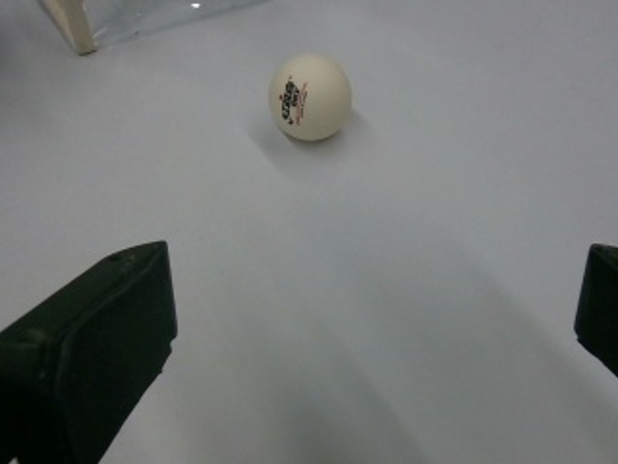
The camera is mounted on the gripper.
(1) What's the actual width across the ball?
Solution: 3.7 cm
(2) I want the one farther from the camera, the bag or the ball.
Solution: the bag
